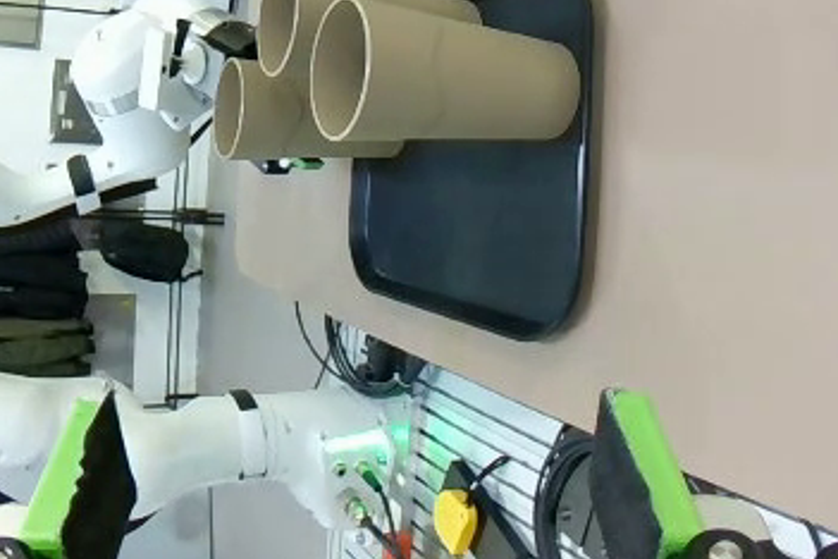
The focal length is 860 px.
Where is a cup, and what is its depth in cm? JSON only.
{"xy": [399, 75], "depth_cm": 47.9}
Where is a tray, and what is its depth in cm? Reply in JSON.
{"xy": [469, 230], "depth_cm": 65.8}
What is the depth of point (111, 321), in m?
4.358
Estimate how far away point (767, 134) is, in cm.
40.3
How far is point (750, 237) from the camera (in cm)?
40.9
